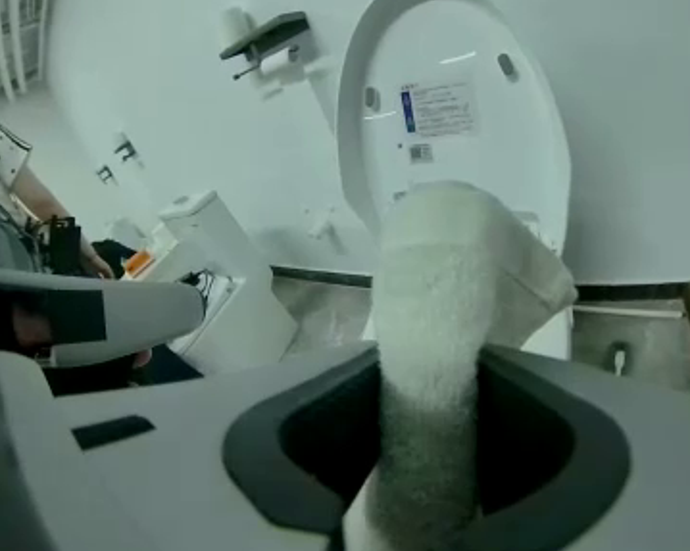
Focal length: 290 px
The scene depth at the white cloth at pixel (x=431, y=313) is 8.6 cm.
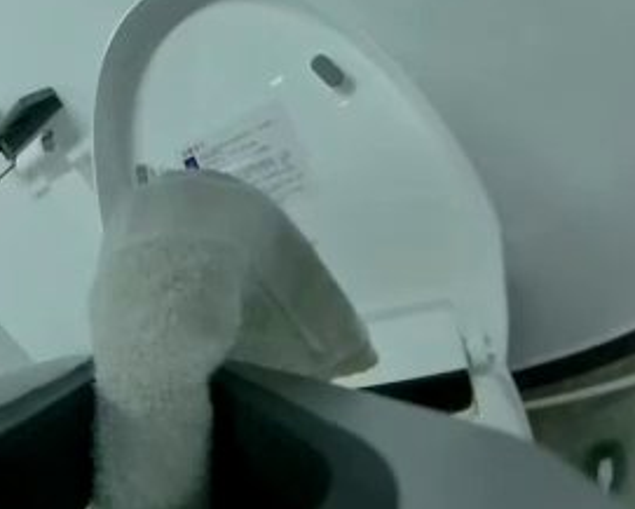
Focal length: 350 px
The scene depth at the cloth at pixel (x=186, y=275) is 8.7 cm.
